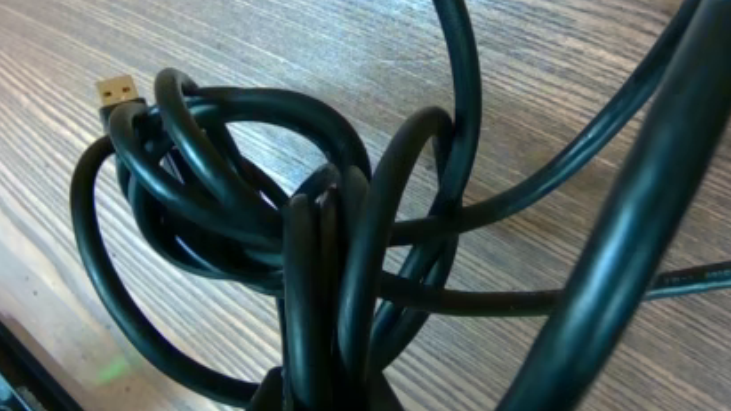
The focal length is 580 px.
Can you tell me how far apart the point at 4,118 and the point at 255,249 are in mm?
323

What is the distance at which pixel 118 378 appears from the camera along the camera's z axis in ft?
1.19

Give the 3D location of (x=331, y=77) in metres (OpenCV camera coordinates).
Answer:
(-0.013, -0.047, 0.208)

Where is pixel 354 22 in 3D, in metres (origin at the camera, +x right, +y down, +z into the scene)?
(-0.004, -0.063, 0.197)

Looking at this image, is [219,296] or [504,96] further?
[219,296]

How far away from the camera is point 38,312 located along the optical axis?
403mm

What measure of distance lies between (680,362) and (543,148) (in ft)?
0.24

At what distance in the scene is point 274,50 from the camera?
0.717 feet

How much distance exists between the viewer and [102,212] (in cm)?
31.8

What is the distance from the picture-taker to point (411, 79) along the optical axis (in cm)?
19.1

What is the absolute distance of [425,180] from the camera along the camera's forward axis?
7.79 inches

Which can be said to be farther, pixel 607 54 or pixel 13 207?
pixel 13 207

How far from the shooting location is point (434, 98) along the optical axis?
18.9 centimetres

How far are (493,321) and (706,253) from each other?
0.223ft

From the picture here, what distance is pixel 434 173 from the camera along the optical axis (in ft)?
0.64

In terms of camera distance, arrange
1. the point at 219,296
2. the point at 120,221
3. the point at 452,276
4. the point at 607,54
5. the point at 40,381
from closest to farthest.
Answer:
1. the point at 607,54
2. the point at 452,276
3. the point at 219,296
4. the point at 120,221
5. the point at 40,381

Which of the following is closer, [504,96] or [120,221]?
[504,96]

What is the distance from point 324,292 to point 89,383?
0.37 metres

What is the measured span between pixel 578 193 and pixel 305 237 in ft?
0.36

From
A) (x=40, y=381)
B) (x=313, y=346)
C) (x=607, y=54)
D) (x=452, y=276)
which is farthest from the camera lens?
(x=40, y=381)

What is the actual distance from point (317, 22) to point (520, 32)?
7.4 centimetres

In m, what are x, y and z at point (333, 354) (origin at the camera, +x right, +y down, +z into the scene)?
(-0.005, 0.022, 0.085)

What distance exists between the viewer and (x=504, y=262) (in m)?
0.19
